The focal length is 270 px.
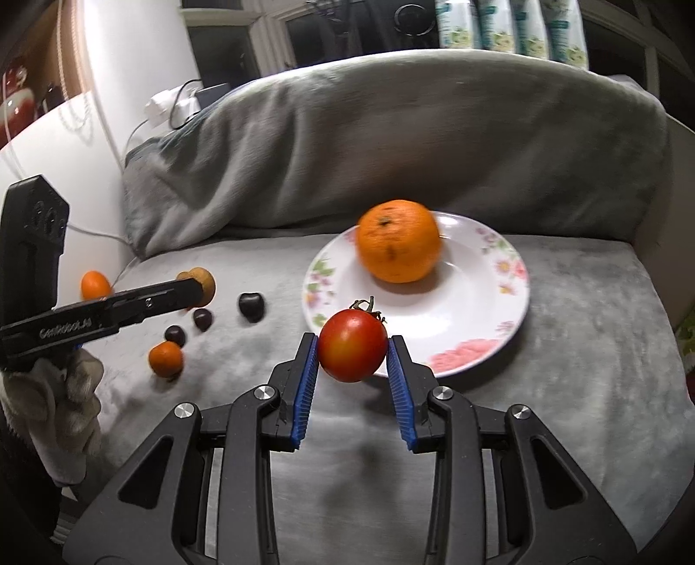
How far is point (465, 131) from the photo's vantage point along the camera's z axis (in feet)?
0.676

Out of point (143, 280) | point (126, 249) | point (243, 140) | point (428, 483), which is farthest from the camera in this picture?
point (126, 249)

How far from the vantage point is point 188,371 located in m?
0.210

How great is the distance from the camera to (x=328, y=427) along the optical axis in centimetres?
15.7

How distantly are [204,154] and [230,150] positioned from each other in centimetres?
4.0

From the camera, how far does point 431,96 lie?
0.636ft

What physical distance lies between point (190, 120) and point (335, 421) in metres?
0.377

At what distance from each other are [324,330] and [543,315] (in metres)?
0.181

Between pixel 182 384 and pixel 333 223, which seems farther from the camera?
pixel 333 223

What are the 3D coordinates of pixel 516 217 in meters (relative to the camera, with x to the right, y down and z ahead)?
(0.180, -0.061, 0.246)

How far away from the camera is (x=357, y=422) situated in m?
0.156

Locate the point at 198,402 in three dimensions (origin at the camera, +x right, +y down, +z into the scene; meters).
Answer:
(-0.130, 0.110, 0.184)

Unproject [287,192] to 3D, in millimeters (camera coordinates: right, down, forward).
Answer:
(-72, -95, 295)

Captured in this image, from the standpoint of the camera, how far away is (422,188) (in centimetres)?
26.1

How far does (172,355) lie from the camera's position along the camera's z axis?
0.660 feet

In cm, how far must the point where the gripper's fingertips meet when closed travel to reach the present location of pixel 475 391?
9.5

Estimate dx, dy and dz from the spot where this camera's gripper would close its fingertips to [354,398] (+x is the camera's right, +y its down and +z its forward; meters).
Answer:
(0.002, 0.049, 0.041)

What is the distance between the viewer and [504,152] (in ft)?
0.681

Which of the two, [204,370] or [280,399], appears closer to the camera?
[280,399]

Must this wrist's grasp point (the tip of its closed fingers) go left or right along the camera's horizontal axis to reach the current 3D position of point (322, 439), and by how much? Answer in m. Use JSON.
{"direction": "left", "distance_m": 0.019}

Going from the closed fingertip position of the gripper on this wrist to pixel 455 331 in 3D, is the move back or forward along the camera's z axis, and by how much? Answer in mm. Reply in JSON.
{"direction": "forward", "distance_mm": 53}

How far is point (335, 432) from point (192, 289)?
13.1cm

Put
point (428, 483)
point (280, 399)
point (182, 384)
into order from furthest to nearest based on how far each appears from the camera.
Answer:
point (182, 384) > point (428, 483) > point (280, 399)

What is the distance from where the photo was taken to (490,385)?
152 mm

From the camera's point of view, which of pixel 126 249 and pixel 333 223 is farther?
pixel 126 249

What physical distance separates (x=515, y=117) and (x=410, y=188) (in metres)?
0.135

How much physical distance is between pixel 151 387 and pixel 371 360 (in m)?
0.243
